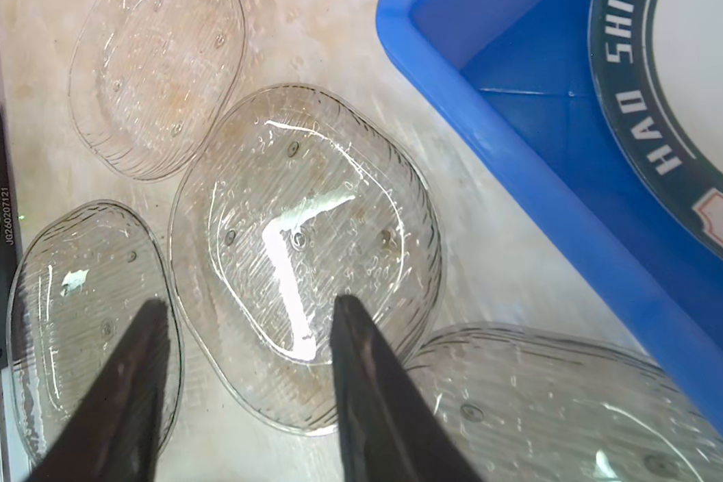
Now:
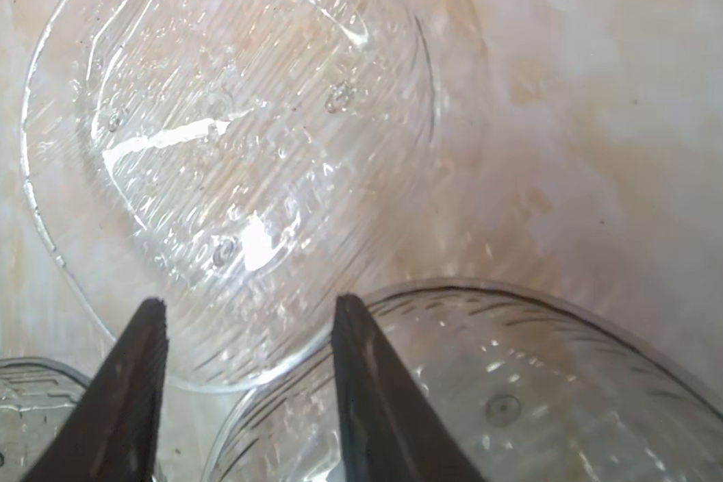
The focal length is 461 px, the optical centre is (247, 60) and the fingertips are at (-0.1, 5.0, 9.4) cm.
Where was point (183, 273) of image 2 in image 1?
[159, 146]
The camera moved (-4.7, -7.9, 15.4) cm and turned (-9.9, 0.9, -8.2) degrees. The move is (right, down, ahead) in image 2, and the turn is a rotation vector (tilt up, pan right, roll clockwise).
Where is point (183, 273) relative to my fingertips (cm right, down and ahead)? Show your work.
Match in image 1: (159, 146)
Lens distortion: small
Without the rotation = (159, 146) rotated by (9.9, -0.9, 8.2) degrees = (147, 52)
Disparity in y = 52 - 273 = -221 px
Pixels from centre = 52 - 60 = -8 px
Depth = (focal length × move down - pixels from centre × move ahead) / disparity = (461 × (-7.9) - (-8) × 15.4) / (-221) = (-3641.9 - (-123.2)) / (-221) = -3518.7 / (-221) = 15.9 cm
Right of the camera ≈ -2.2 cm
Down from the camera ≈ 6.9 cm
From the fingertips = (right, down, depth) - fingertips = (-2.2, 6.9, 15.9) - (-0.1, 5.0, 9.4) = (-2.1, 1.9, 6.5) cm
Would closing now pinch that exact spot? no
